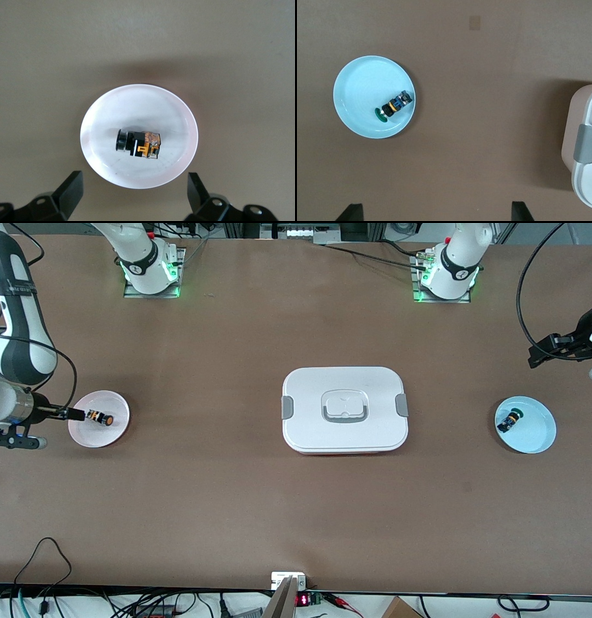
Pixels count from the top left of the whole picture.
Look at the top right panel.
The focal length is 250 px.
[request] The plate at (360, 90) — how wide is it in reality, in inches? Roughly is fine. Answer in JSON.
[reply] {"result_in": 7}
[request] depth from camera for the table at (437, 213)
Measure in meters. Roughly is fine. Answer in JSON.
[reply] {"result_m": 0.61}
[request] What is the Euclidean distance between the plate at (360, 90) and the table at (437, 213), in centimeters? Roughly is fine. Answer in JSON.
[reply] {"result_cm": 35}
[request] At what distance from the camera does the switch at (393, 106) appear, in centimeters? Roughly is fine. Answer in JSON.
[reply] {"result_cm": 53}
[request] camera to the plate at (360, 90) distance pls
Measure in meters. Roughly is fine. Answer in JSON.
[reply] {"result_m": 0.57}
